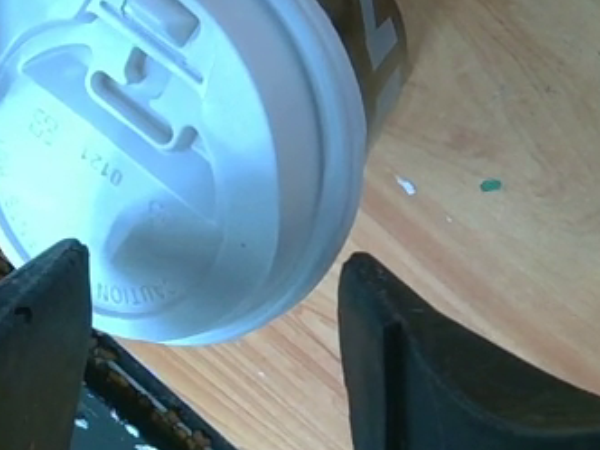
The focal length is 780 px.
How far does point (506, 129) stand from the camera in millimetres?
221

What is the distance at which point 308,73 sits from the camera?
0.133 metres

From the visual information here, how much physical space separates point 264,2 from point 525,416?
85 millimetres

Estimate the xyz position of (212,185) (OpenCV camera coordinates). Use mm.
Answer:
(-16, -7, 139)

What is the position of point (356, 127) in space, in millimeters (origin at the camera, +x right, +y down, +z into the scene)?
(10, -18, 141)

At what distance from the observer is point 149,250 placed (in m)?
0.150

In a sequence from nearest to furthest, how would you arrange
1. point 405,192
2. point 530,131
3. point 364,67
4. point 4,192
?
point 4,192
point 364,67
point 530,131
point 405,192

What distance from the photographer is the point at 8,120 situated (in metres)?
0.150

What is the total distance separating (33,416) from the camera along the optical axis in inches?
4.44

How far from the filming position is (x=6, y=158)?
15.4cm

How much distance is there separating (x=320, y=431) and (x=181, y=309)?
0.520ft

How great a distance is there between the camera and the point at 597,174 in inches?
8.55

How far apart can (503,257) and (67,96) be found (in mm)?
146

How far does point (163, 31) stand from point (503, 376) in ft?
0.256

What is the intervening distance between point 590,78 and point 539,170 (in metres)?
0.029

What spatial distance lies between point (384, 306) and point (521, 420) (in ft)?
0.136

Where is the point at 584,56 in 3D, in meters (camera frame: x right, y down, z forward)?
(0.074, -0.044, 0.205)

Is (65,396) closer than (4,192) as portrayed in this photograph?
Yes

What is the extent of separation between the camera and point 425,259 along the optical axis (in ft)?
0.814

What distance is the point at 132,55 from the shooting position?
132 mm

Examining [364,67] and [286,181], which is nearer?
[286,181]

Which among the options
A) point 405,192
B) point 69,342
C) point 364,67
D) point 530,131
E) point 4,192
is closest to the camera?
point 69,342
